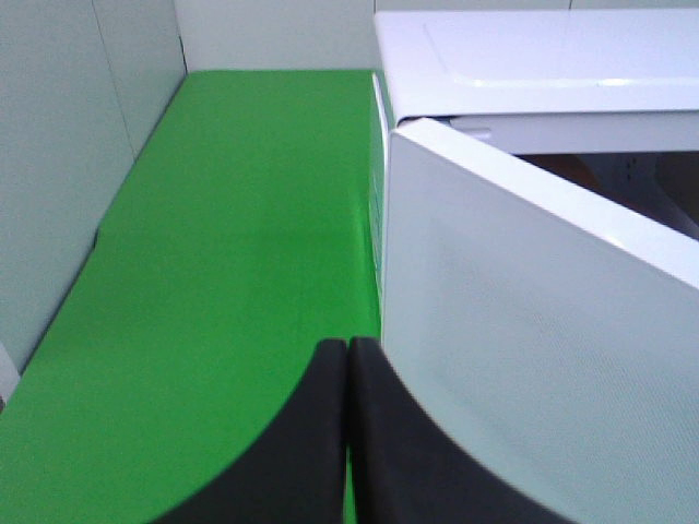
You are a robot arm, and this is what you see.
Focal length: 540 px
The spot at (105, 504) is at a depth of 16.5 inches.
The spot at (537, 374) is at a depth of 12.4 inches.
The spot at (184, 495) is at a depth of 16.7 inches.
